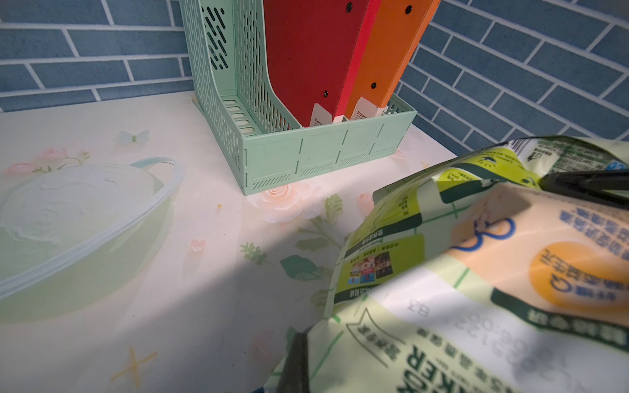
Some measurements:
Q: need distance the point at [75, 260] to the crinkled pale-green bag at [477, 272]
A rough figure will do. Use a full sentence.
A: Taking depth into account, the point at [75, 260] and the crinkled pale-green bag at [477, 272] are 34 cm apart.
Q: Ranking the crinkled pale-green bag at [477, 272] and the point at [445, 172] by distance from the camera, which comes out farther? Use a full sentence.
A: Of the crinkled pale-green bag at [477, 272] and the point at [445, 172], the one with the larger depth is the point at [445, 172].
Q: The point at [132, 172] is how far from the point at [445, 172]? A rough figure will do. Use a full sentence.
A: The estimated distance from the point at [132, 172] to the point at [445, 172] is 38 cm.
